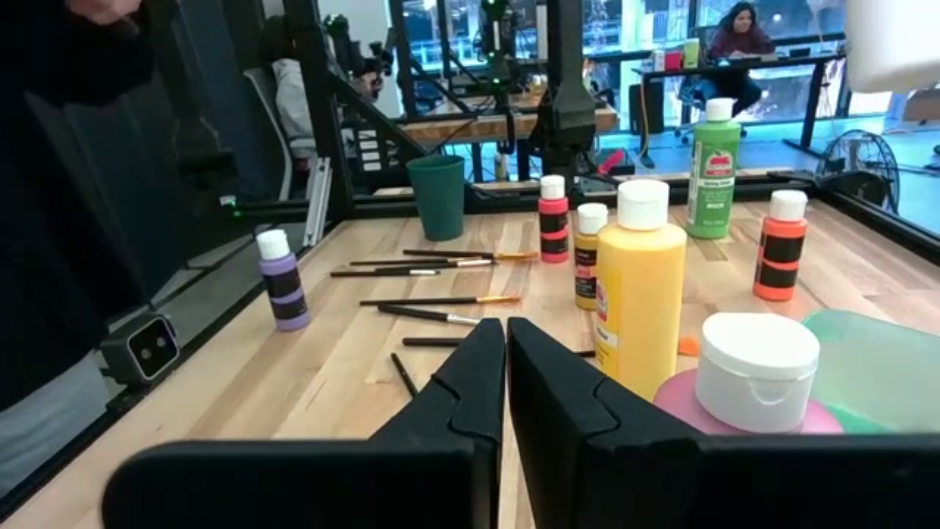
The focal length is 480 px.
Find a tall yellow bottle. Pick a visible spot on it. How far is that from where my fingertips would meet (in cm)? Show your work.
Where the fingertips would meet: pixel (514, 345), depth ≈ 10.9 cm
Tall yellow bottle: pixel (642, 287), depth ≈ 26.4 cm
Forward = object depth - fingertip depth = 26.4 - 10.9 = 15.5 cm
Right of the fingertips ≈ 8.6 cm
Down from the fingertips ≈ -0.5 cm
Straight-line distance = sqrt(forward^2 + right^2 + down^2) = sqrt(15.5^2 + 8.6^2 + (-0.5)^2) = 17.7 cm
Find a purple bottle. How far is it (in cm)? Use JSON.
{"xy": [282, 279], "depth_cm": 46.2}
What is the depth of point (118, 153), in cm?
221.9
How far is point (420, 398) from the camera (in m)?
0.07
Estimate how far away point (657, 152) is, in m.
3.74
